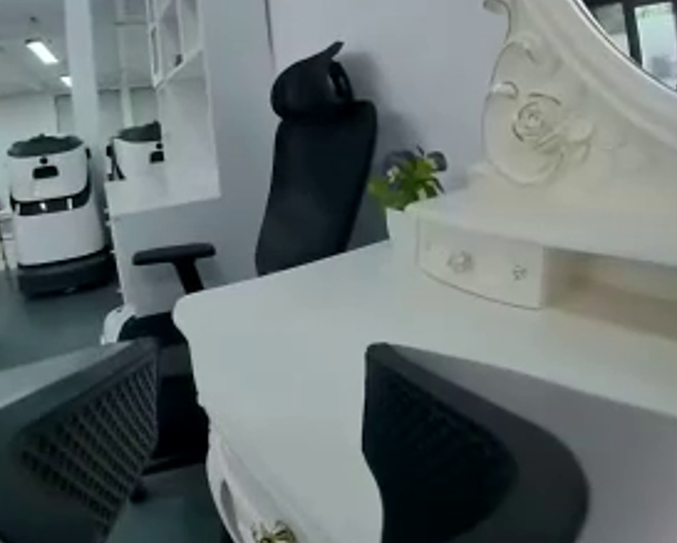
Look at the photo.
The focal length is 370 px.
point x=296, y=120 camera depth: 92.3 cm
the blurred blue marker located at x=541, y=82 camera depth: Blurred blue marker not found
worktop visible: Yes
est. distance point x=360, y=296 to point x=214, y=256: 82.8 cm
the little drawers located at x=487, y=264 observed depth: 41.1 cm
